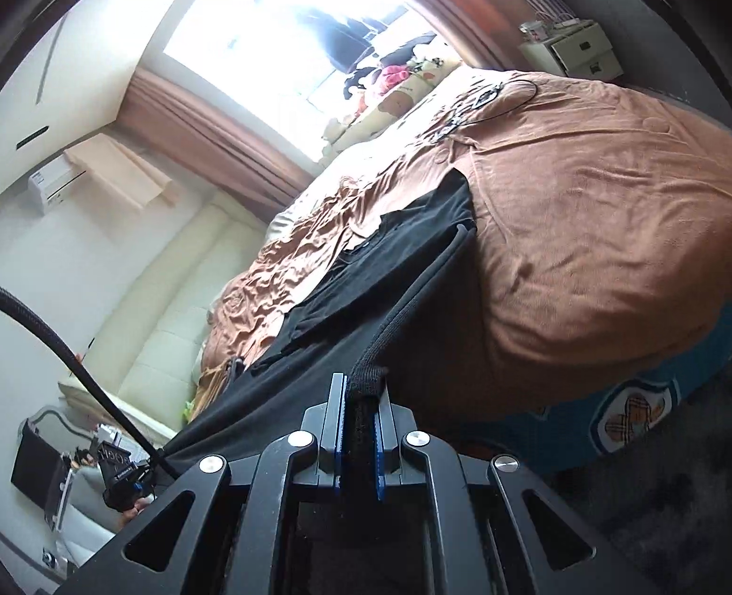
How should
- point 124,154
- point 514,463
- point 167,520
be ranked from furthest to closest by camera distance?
point 124,154, point 514,463, point 167,520

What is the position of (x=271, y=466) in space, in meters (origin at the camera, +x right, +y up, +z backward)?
(-0.024, -0.043, -0.064)

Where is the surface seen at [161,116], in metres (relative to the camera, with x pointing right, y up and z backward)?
(-1.280, 1.170, -1.310)

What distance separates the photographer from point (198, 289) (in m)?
1.456

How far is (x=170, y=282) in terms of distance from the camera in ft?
4.530

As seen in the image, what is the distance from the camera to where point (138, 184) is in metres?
1.261

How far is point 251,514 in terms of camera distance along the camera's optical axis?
0.047m

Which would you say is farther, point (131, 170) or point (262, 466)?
point (131, 170)

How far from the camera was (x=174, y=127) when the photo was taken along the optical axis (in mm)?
1384

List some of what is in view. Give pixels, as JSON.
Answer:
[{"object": "black garment", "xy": [385, 254]}]

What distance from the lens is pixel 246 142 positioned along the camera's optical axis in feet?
5.040

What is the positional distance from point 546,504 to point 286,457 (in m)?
0.067

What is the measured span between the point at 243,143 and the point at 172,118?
1.785ft

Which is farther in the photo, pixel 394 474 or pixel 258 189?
pixel 258 189

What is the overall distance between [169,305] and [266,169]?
38.48 inches

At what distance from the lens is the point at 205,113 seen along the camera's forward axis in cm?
136.8

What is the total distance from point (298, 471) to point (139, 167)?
1986 mm

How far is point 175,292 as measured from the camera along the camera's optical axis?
1.369 meters
